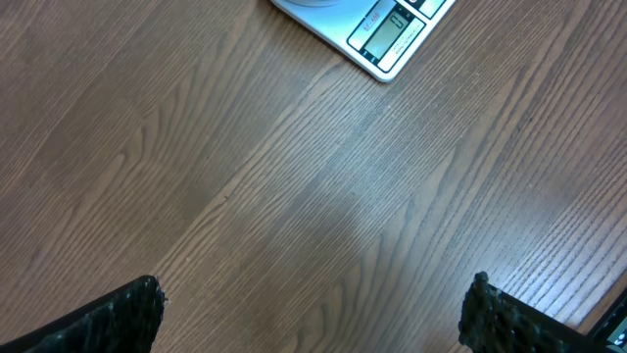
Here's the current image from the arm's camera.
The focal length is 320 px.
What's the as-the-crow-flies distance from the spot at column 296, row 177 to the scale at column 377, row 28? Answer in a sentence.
The 3D distance between the spot at column 296, row 177 and the scale at column 377, row 28 comes to 17.8 centimetres.
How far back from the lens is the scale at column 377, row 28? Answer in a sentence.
From the viewpoint of this photo, the scale at column 377, row 28 is 33.0 centimetres away.
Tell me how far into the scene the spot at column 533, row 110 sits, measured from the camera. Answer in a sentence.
The spot at column 533, row 110 has a depth from the camera of 32.4 centimetres.
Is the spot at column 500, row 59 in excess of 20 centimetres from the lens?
yes
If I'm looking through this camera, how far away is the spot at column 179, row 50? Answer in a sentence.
The spot at column 179, row 50 has a depth from the camera of 37.3 centimetres.
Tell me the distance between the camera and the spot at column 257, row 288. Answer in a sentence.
The estimated depth of the spot at column 257, row 288 from the camera is 33.8 centimetres.
